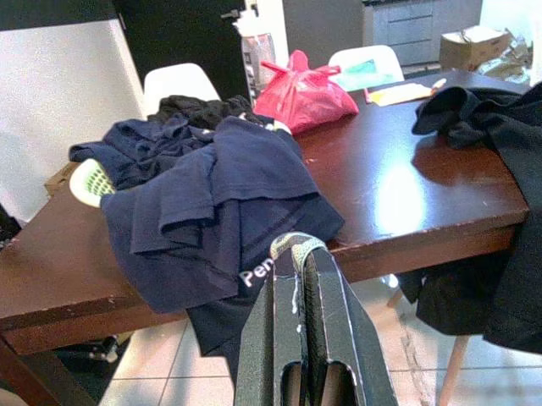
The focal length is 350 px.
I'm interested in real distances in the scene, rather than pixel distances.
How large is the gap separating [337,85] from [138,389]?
1013mm

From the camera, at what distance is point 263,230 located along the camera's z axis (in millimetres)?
345

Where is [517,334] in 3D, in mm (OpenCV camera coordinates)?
(335, 181, 465)

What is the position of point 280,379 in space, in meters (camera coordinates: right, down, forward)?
(0.001, 0.033, 0.063)

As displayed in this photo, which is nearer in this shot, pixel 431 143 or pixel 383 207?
pixel 383 207

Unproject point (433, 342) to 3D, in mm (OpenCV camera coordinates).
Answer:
(457, 401, 972)

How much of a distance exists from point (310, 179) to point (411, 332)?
0.842 m

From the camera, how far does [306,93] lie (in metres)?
0.698

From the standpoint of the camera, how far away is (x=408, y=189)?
0.477m

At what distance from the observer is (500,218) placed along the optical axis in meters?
0.402

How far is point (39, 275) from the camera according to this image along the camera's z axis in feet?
1.428

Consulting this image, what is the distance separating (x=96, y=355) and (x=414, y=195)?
1040 mm

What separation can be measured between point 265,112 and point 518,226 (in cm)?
50.4

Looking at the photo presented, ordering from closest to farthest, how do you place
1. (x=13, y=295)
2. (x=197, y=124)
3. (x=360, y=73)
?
(x=13, y=295)
(x=197, y=124)
(x=360, y=73)

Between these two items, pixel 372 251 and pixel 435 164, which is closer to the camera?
pixel 372 251

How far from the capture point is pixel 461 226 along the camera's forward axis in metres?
0.399

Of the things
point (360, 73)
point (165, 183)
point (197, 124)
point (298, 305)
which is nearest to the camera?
point (298, 305)

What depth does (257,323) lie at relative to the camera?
0.259ft

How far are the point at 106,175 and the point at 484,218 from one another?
51.5 cm

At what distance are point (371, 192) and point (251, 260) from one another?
230 millimetres

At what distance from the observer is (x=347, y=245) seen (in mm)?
396

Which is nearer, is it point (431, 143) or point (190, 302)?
point (190, 302)

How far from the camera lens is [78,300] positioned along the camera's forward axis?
1.258 feet
